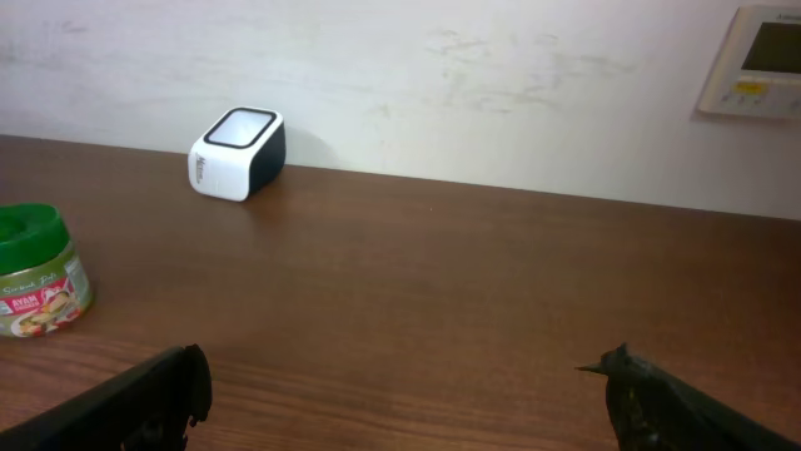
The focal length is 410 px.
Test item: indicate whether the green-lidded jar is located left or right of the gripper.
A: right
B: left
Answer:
B
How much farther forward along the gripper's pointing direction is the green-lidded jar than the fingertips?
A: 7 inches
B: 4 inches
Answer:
A
